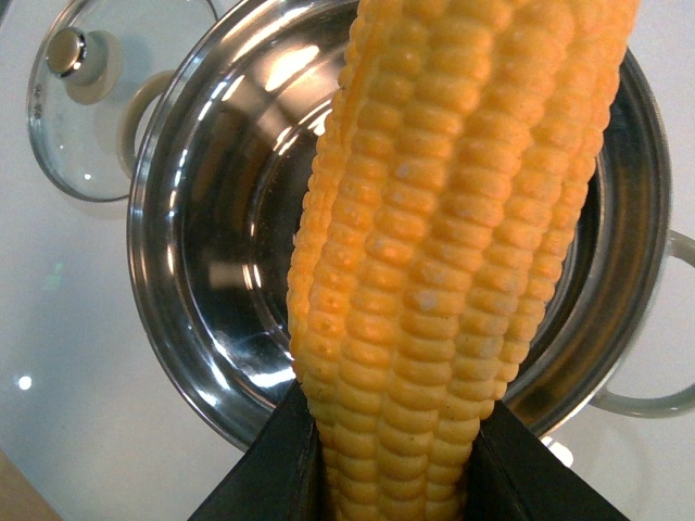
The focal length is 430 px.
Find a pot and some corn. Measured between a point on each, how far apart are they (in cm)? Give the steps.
Pot: pixel (225, 156), depth ≈ 24.6 cm
Corn: pixel (459, 145), depth ≈ 6.3 cm
Gap across the image ≈ 9.7 cm
Depth gap = 24.6 - 6.3 = 18.3 cm
Total distance = √(gap across the image² + depth gap²) = √(9.7² + 18.3²) = 20.7 cm
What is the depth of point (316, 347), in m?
0.070
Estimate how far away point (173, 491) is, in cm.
35.8
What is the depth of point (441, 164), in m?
0.064
